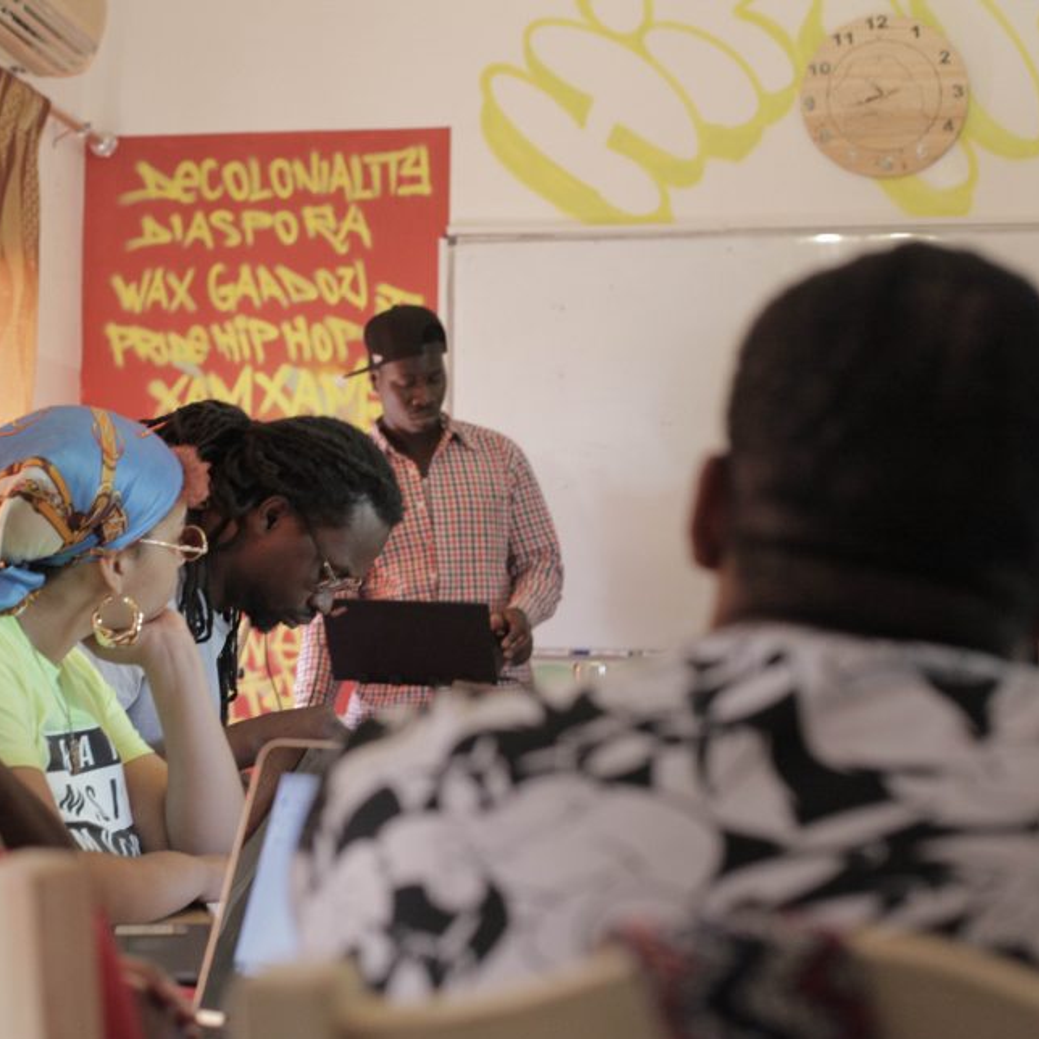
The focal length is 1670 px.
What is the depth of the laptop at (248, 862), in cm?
138.0
